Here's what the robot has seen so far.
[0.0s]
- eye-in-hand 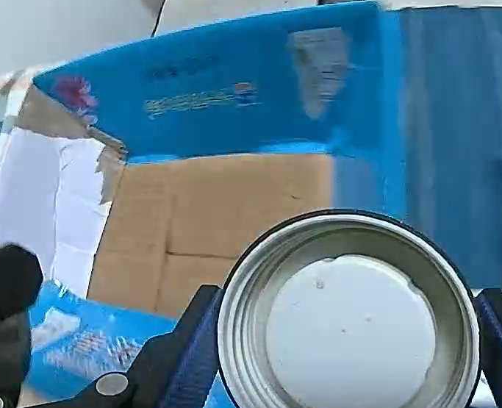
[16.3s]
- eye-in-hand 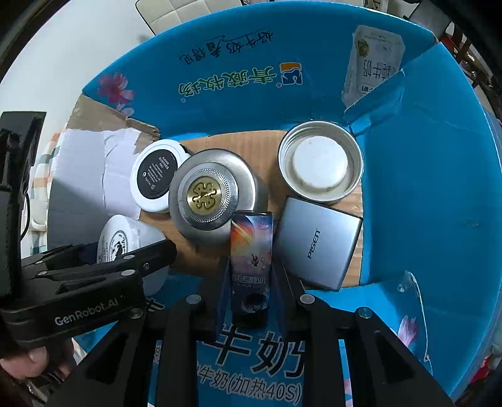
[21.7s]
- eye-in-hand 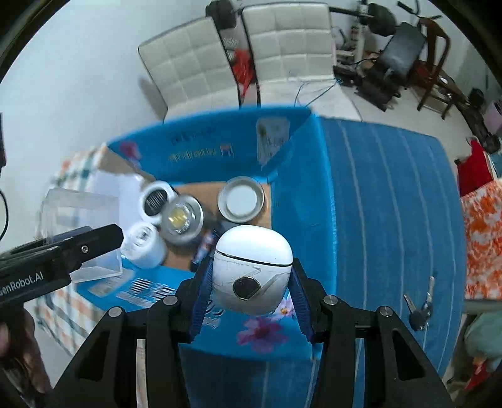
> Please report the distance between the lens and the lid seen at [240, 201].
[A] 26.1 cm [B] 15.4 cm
A
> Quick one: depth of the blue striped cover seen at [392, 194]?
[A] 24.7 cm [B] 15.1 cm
A
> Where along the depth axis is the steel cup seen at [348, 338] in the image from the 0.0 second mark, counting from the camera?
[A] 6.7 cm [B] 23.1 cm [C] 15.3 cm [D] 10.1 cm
D
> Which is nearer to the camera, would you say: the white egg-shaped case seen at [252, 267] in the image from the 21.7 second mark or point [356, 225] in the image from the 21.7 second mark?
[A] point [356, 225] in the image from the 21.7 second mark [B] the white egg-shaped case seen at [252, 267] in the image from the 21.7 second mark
B
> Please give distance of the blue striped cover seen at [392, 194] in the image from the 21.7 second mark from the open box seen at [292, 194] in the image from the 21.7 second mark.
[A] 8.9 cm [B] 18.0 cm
B
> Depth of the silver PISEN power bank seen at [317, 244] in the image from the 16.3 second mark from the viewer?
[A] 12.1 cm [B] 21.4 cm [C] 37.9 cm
A
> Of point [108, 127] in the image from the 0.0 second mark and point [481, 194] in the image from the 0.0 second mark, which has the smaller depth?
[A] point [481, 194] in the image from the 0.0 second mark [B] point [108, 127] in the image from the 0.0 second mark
A
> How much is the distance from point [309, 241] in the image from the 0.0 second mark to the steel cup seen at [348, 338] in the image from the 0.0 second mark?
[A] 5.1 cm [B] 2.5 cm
B
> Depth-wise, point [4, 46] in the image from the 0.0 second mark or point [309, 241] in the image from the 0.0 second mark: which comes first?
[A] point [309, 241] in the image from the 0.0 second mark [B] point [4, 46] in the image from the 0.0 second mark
A
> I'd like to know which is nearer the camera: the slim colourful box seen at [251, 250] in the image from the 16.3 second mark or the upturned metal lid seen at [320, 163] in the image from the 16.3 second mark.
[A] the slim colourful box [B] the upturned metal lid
A
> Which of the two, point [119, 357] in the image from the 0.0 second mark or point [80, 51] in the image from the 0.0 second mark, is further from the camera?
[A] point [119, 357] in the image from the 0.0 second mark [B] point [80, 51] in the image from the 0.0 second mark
B
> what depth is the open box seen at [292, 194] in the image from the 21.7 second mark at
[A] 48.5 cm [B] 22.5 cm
B
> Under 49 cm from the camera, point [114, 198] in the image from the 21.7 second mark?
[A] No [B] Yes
B
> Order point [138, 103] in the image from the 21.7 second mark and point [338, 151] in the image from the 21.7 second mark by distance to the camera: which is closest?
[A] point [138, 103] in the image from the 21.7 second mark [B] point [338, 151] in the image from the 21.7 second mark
B
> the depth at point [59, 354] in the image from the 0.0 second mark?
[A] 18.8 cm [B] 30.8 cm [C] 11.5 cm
B
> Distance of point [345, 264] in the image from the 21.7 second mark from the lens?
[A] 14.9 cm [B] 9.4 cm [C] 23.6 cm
C
